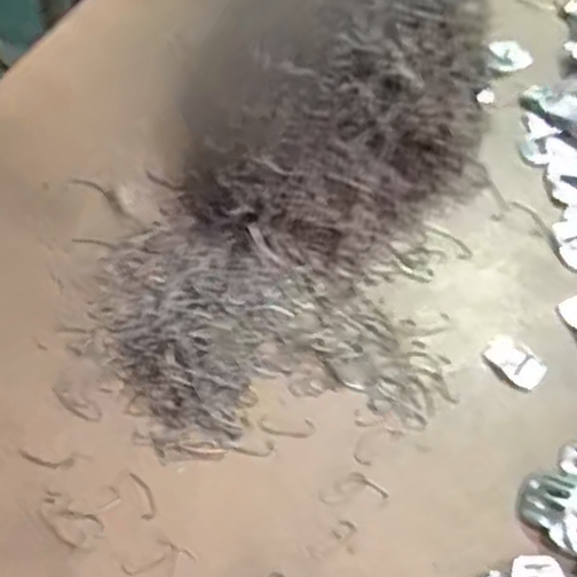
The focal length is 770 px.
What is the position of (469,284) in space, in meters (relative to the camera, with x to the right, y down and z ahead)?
(0.130, 0.000, 0.593)

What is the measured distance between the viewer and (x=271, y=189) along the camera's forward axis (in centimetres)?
55.1

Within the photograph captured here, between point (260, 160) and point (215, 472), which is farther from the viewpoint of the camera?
point (260, 160)

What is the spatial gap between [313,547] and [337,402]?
0.101 m

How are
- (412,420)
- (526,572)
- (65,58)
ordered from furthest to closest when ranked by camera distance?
(65,58) > (412,420) > (526,572)

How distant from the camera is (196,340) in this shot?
495 mm

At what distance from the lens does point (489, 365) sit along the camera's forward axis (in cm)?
54.6

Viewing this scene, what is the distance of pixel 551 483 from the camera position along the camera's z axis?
1.651ft

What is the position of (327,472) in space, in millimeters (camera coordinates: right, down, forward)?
(25, 116, 480)

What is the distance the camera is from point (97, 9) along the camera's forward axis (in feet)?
2.155

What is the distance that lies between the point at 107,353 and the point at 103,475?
0.084 metres

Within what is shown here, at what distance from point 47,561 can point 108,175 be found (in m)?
0.284

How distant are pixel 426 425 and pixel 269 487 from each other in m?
0.117

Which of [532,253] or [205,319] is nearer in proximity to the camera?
[205,319]

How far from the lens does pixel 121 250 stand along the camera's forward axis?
0.536 meters

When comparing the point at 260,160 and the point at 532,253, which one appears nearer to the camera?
the point at 260,160

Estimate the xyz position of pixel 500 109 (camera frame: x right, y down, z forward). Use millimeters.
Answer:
(170, -142, 700)

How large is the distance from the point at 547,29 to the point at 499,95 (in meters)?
0.095

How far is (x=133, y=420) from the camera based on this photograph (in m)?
0.470

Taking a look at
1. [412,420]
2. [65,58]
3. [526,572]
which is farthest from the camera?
[65,58]

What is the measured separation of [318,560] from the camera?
0.447 metres

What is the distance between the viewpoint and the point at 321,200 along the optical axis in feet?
1.835

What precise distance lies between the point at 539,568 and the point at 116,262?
0.333m
